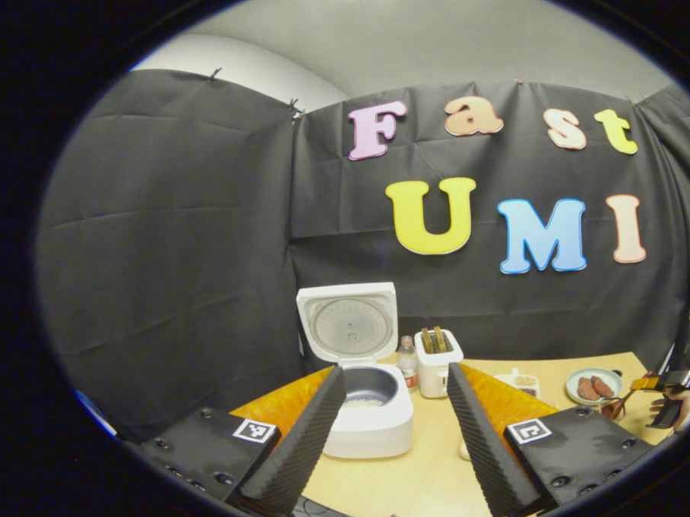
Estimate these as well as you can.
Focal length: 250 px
The camera is separated from point column 234, row 337 by 0.903 m.
Point column 444, row 294 and point column 367, row 184 differ in depth, and the closer of them is point column 444, row 294.
The actual distance between point column 307, row 305 and point column 444, row 294 is close to 0.570 m.
From where the picture was taken, point column 307, row 305 is about 0.621 m away.
From the viewpoint of this photo, point column 414, row 442 is 0.426 m away.
